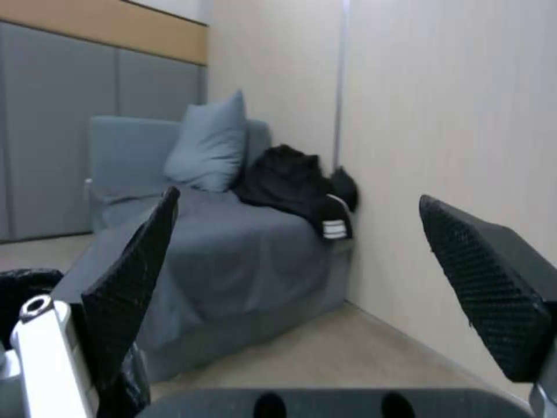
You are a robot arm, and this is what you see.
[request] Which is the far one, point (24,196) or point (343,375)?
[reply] point (24,196)
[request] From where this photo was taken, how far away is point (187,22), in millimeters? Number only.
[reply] 1765
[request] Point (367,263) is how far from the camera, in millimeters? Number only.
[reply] 1070
